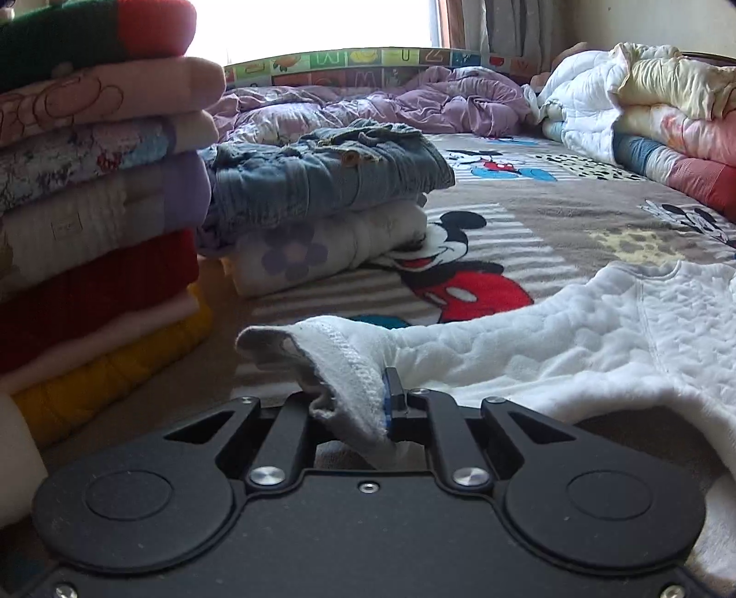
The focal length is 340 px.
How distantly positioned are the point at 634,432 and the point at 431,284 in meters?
0.193

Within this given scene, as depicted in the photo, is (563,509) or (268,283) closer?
(563,509)

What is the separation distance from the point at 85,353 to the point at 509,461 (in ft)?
0.731

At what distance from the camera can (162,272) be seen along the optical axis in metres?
0.188

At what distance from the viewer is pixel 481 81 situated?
1.225 metres

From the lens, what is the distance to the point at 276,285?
279 mm

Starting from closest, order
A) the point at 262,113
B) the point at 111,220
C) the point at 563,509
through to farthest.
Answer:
the point at 563,509, the point at 111,220, the point at 262,113

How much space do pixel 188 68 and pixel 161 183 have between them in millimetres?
65

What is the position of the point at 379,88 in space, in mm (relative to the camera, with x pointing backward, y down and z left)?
(-1405, -984, -40)

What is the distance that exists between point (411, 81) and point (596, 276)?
1505 millimetres

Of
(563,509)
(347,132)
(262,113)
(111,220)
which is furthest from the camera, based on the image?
(262,113)

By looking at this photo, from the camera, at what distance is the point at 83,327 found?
5.83 inches

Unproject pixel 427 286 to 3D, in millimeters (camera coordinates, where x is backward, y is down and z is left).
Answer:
(-280, -9, -46)

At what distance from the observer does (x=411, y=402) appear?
105 millimetres

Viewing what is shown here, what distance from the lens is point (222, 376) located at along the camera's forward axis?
0.668 feet

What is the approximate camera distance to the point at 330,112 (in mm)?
1172

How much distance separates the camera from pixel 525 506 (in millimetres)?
48

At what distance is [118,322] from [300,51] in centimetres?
159.1

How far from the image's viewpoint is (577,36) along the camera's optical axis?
126.2 cm

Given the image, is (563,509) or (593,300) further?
(593,300)

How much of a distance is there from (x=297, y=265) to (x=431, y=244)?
0.142 metres

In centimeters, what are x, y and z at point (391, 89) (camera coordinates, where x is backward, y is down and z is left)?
(-136.0, -94.3, -9.1)
